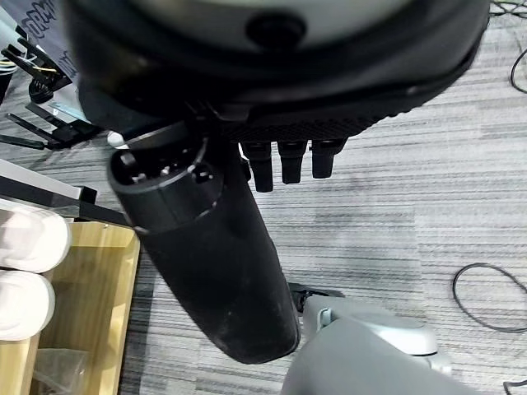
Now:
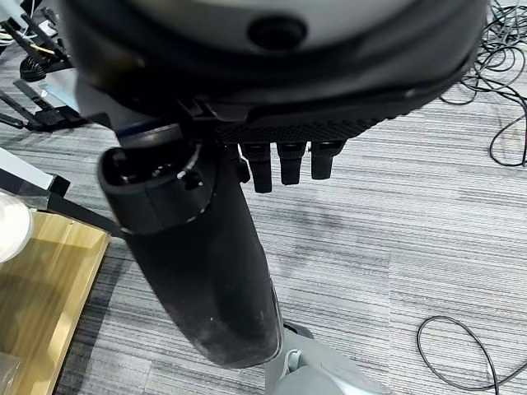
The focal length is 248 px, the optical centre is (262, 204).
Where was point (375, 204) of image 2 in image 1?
[392, 159]
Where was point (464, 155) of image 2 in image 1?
[483, 89]
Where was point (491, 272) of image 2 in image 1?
[525, 209]
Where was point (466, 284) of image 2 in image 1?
[499, 225]
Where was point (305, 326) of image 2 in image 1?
[336, 289]
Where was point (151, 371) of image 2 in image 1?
[201, 348]
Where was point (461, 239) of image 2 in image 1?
[489, 180]
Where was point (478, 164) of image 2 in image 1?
[500, 97]
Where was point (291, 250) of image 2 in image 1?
[311, 220]
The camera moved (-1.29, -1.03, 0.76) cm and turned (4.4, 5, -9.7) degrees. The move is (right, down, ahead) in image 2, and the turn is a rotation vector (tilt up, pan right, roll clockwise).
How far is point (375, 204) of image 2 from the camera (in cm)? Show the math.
In image 1: (392, 159)
Lens distortion: small
With the camera's turn undone = (392, 159) rotated by (-4.4, -5, 9.7) degrees = (369, 199)
Shift in x = 369 - 375 = -6 px, too small to triangulate
Depth ≈ 59.4 cm
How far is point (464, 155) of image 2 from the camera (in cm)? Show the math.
In image 1: (483, 89)
Lens distortion: small
With the camera's turn undone = (483, 89) rotated by (-4.4, -5, 9.7) degrees = (455, 151)
Shift in x = 455 - 464 = -9 px, too small to triangulate
Depth ≈ 61.6 cm
